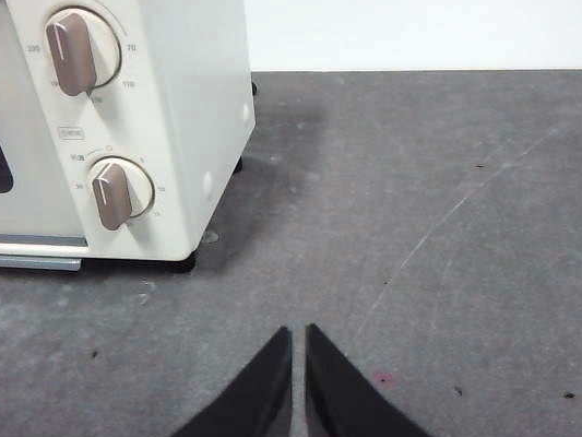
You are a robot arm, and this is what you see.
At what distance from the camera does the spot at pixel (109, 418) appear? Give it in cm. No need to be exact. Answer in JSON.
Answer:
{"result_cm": 24}
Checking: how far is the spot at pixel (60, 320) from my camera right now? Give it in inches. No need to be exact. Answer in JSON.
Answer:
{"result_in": 12}
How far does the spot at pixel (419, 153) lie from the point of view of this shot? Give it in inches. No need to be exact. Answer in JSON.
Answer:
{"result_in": 19}
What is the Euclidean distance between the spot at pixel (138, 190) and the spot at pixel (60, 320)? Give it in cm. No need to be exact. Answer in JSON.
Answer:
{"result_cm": 10}
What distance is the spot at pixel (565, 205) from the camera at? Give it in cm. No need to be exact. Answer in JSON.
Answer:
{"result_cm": 39}
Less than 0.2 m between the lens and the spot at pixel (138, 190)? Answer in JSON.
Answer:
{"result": false}
